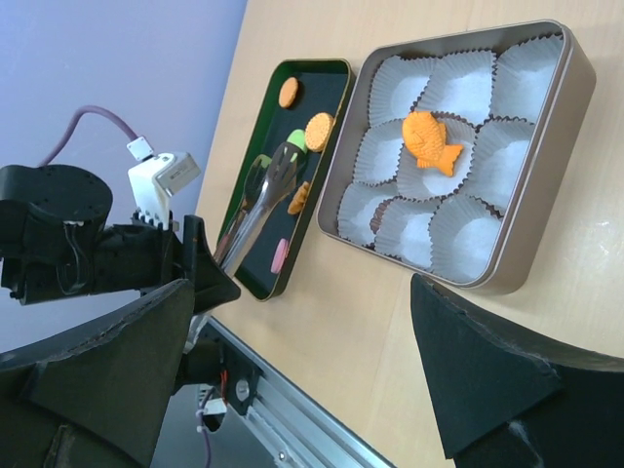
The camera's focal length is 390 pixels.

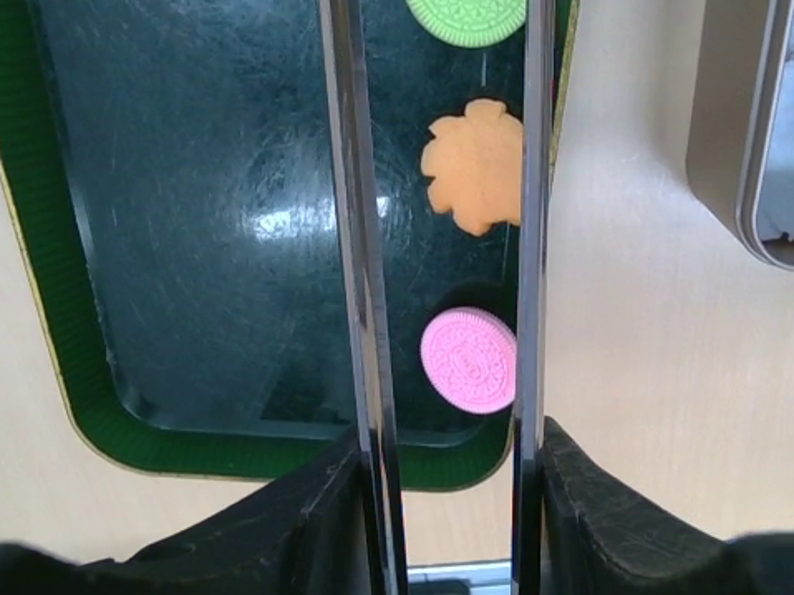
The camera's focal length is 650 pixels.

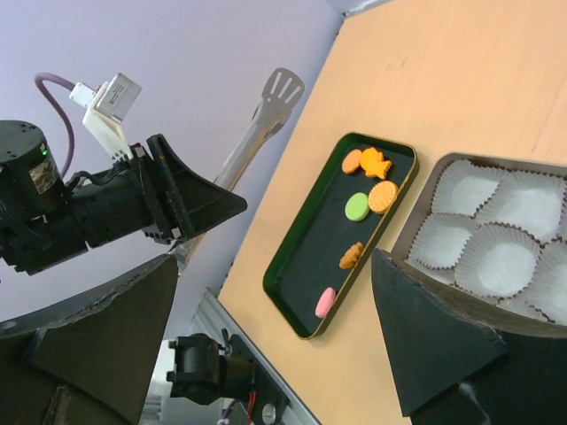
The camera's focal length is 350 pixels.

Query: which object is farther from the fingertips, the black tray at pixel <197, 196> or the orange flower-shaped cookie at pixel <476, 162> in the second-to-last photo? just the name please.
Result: the black tray
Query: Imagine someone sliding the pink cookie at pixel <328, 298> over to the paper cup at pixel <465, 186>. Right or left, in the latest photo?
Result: right
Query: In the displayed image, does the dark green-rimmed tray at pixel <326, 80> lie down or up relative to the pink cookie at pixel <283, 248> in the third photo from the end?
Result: up
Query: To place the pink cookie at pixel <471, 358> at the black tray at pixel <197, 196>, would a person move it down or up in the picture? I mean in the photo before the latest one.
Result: up
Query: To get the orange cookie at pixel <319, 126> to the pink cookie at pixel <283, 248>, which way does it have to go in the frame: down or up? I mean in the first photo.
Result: down
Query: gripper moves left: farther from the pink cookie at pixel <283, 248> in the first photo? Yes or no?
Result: no
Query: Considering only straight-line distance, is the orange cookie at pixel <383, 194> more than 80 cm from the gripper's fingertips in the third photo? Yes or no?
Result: no
